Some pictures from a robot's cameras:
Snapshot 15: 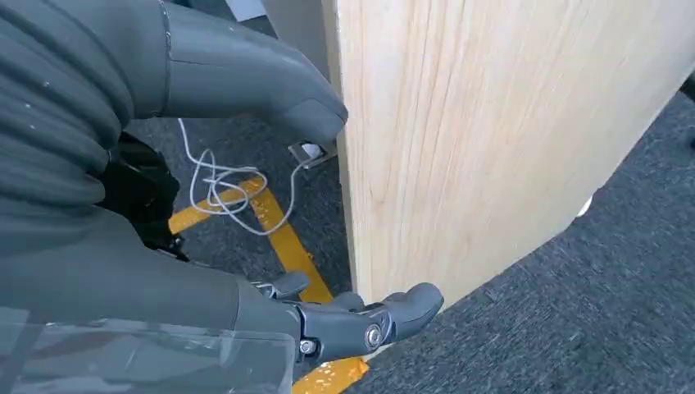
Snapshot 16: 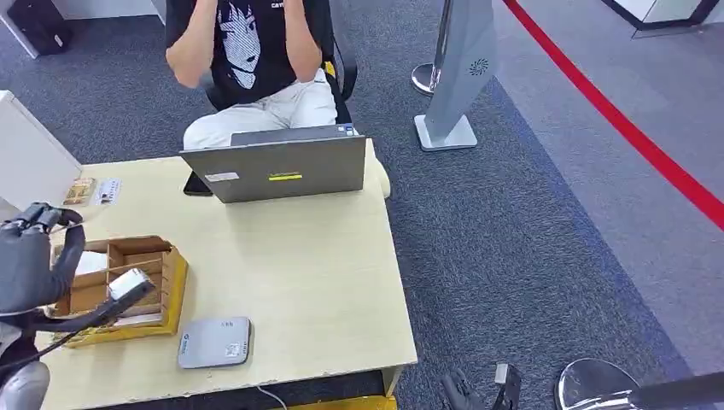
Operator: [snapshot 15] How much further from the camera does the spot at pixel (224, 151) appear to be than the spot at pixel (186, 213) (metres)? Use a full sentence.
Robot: The offset in depth of the spot at pixel (224, 151) relative to the spot at pixel (186, 213) is 0.130 meters.
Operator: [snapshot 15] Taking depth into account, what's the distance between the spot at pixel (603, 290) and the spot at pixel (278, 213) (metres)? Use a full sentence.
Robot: The straight-line distance between the spot at pixel (603, 290) and the spot at pixel (278, 213) is 0.728 meters.
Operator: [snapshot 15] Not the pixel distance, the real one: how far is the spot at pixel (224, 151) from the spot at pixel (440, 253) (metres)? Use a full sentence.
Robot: The spot at pixel (224, 151) and the spot at pixel (440, 253) sit about 0.727 meters from each other.
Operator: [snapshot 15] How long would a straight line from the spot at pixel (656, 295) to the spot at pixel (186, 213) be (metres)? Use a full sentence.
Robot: The spot at pixel (186, 213) lies at a distance from the spot at pixel (656, 295) of about 1.048 meters.
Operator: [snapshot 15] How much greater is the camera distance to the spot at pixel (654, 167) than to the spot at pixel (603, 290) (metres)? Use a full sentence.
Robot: Compared with the spot at pixel (603, 290), the spot at pixel (654, 167) is farther from the lens by 0.219 meters.
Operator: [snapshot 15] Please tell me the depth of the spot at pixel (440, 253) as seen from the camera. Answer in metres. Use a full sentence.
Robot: The camera sees the spot at pixel (440, 253) at a depth of 0.478 meters.
